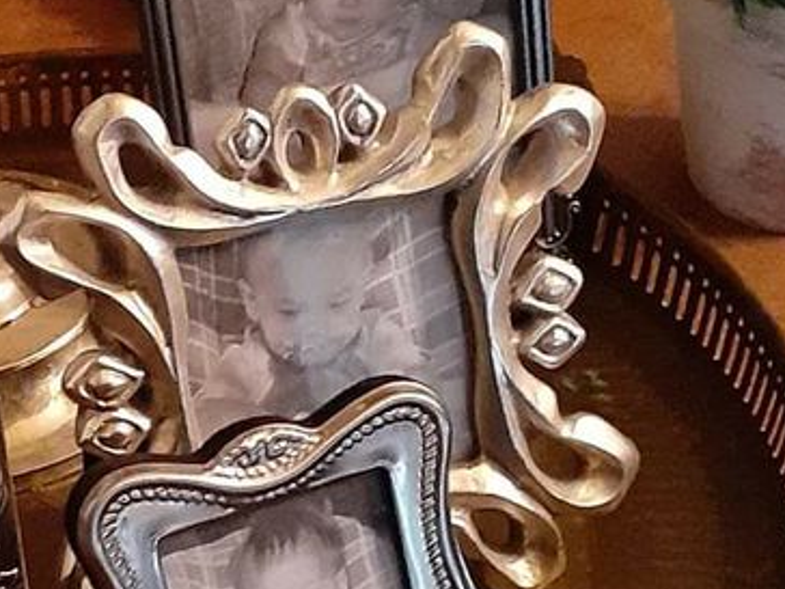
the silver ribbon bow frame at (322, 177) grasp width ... 4.1in
